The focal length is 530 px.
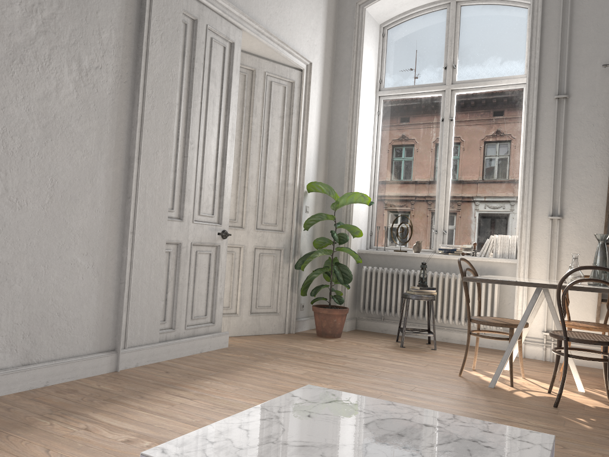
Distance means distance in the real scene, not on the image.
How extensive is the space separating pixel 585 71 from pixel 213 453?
5.11 metres

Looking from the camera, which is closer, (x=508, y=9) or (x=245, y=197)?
(x=245, y=197)

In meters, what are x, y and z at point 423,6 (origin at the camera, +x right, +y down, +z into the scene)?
(1.41, -2.69, 6.27)

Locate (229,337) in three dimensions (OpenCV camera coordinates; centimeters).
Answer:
(-73, 102, 516)

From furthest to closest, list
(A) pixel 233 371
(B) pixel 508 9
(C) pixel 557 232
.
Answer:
(B) pixel 508 9 → (C) pixel 557 232 → (A) pixel 233 371

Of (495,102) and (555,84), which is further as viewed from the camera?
(495,102)

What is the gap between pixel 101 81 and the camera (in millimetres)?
3391

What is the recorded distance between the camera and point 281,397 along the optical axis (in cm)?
181

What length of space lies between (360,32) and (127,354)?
14.6 feet

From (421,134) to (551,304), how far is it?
288 centimetres

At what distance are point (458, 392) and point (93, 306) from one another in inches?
98.1

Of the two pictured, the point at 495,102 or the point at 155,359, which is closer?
the point at 155,359

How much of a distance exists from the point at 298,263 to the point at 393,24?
10.6 feet

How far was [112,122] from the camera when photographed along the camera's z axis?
11.4 feet

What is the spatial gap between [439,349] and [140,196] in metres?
3.23

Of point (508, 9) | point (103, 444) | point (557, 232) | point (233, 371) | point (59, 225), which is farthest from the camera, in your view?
point (508, 9)

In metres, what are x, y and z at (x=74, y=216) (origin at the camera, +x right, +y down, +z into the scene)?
(-1.42, -0.10, 3.26)

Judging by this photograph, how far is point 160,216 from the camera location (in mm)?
3903

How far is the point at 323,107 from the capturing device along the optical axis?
6099 millimetres

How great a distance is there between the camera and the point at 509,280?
3670mm

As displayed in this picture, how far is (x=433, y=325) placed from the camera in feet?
17.1

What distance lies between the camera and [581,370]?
4.64 meters

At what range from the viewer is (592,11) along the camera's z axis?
196 inches
